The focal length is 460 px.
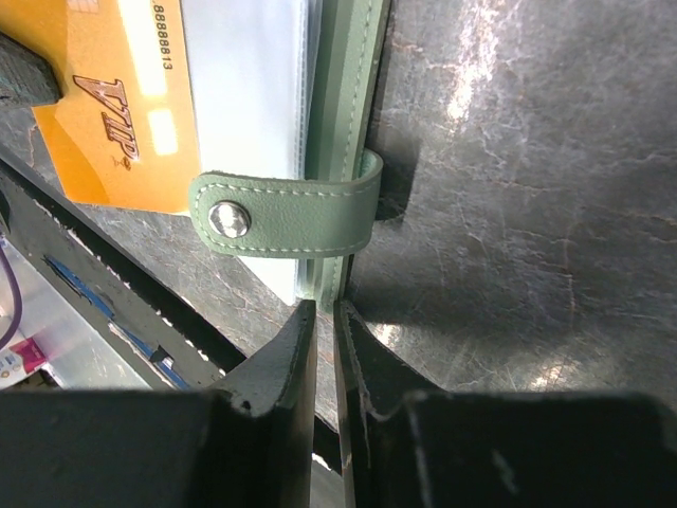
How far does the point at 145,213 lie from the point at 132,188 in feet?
0.198

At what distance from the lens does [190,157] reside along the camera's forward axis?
148mm

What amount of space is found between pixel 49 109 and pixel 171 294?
0.472ft

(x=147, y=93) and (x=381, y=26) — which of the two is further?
(x=147, y=93)

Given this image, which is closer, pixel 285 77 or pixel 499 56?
pixel 499 56

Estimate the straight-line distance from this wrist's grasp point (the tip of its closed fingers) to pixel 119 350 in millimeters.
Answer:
286

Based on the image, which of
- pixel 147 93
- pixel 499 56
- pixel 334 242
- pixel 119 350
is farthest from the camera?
pixel 119 350

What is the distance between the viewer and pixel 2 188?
0.373 m

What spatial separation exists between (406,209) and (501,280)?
0.029 meters

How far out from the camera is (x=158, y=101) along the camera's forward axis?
13.7 cm

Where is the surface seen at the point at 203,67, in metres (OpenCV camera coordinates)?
(-0.037, -0.052, 0.126)

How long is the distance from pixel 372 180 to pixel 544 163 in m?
0.036

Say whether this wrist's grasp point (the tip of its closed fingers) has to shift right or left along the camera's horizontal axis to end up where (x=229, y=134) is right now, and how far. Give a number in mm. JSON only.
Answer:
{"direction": "left", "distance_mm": 28}

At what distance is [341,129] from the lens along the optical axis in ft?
0.353

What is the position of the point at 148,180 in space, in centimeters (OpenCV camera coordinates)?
(-6.6, -2.6, 15.7)

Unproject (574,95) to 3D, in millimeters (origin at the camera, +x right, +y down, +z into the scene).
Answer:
(41, -27, 80)

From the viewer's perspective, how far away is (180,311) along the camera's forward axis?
10.48 inches

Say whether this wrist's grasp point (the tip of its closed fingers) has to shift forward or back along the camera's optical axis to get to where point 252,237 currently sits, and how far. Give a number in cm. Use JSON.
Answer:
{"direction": "back", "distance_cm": 4.6}

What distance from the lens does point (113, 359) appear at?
404mm

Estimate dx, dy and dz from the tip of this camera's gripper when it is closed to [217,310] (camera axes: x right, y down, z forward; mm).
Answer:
(-54, 10, 69)

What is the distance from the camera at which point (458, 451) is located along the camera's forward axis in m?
0.031

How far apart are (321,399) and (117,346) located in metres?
0.243

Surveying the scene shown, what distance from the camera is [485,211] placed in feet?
0.334

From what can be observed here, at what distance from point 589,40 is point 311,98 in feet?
0.191

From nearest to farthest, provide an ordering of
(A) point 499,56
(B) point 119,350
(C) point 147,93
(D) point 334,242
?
(A) point 499,56
(D) point 334,242
(C) point 147,93
(B) point 119,350

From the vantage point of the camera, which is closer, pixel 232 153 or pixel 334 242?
pixel 334 242

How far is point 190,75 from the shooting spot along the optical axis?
13.0 cm
